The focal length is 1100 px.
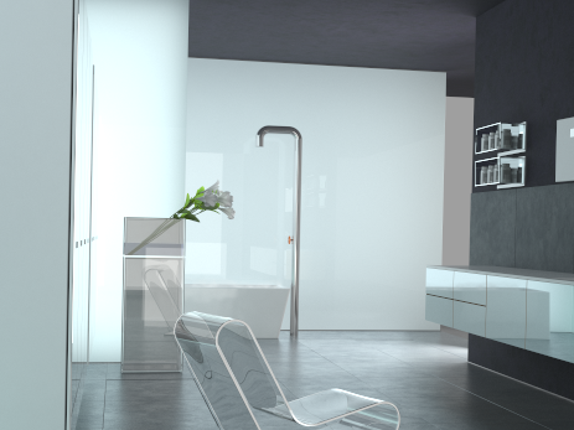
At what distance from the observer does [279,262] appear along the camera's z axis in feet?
51.0

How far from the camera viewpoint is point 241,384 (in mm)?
6932

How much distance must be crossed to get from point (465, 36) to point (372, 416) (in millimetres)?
7196

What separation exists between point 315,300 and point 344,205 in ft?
4.66

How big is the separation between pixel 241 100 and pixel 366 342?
3917 mm

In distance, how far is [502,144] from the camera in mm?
10363

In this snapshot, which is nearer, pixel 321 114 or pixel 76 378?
pixel 76 378

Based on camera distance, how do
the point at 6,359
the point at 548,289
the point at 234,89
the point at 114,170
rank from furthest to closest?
the point at 234,89 > the point at 114,170 > the point at 548,289 > the point at 6,359

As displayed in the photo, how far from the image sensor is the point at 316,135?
15.6m

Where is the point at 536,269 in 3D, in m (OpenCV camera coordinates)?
(2.30, 0.50, 9.99)

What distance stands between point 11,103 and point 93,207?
13.1 feet

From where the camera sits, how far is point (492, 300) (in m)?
9.01

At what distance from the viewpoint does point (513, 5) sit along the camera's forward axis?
35.6 ft

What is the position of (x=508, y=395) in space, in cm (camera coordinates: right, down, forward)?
(193, 157, 940)

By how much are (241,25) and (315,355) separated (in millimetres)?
3931

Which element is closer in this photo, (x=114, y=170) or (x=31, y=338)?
(x=31, y=338)

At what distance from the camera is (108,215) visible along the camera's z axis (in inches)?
449

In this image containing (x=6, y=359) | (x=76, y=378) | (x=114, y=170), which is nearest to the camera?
(x=6, y=359)

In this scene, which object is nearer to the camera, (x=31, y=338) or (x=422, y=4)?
(x=31, y=338)

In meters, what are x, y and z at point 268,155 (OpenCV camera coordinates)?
(-0.25, -0.83, 15.53)

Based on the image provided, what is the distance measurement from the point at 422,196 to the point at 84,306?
376 inches

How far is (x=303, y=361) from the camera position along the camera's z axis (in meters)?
11.8

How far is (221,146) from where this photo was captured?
15.4 m
